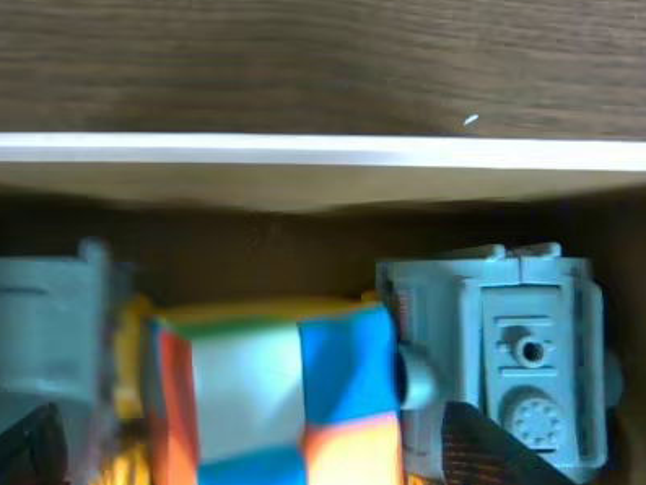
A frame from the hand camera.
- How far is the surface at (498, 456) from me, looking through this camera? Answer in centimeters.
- It's about 7.2 centimeters away.
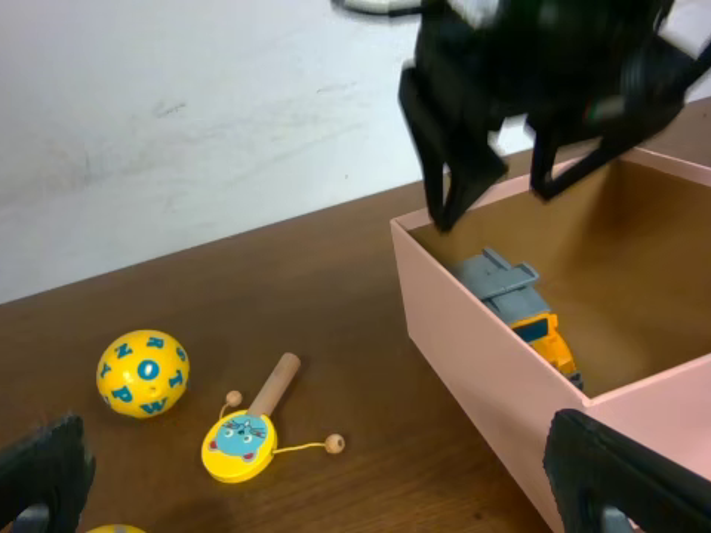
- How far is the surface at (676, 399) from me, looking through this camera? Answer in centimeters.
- It's about 18.8 centimeters away.
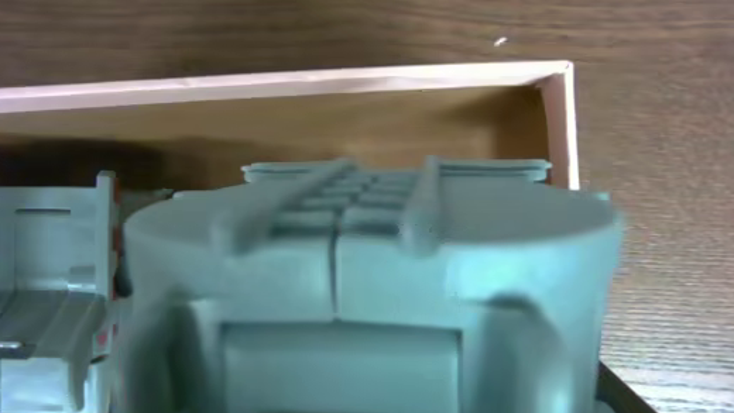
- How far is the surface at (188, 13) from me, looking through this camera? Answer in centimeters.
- It's about 20.6 centimeters away.
